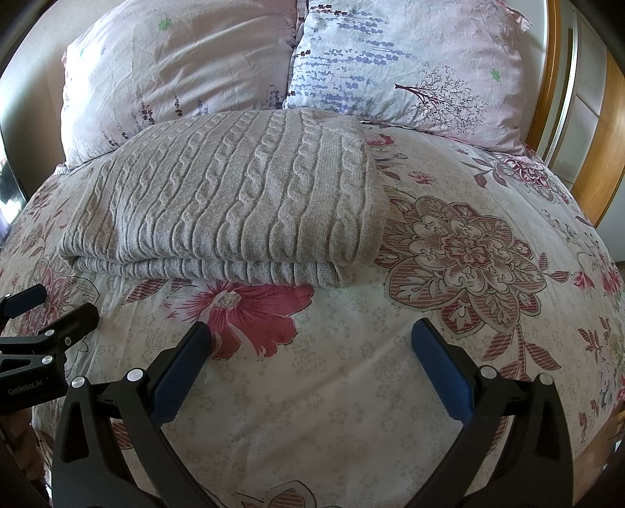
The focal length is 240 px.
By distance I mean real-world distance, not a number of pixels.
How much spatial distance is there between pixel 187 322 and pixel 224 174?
9.0 centimetres

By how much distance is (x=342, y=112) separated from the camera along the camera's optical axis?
0.972 ft

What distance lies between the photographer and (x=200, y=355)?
0.094m

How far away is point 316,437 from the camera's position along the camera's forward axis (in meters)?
0.078

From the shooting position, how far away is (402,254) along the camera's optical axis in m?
0.147

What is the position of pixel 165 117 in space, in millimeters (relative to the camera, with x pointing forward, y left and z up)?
(288, 234, 218)

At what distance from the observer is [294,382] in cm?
9.6

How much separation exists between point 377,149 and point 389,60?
0.464 feet

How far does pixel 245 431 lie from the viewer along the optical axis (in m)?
0.080

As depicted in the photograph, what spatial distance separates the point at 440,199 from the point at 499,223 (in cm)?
6.3

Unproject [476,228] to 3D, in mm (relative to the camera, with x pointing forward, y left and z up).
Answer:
(165, -136, 21)

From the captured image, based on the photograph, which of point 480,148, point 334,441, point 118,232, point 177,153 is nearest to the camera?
point 334,441

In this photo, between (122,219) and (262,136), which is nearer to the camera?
(122,219)

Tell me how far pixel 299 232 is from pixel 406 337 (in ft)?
0.242

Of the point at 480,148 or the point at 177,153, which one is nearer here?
the point at 177,153

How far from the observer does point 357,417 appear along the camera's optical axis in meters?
0.083

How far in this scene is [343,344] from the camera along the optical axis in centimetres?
10.8
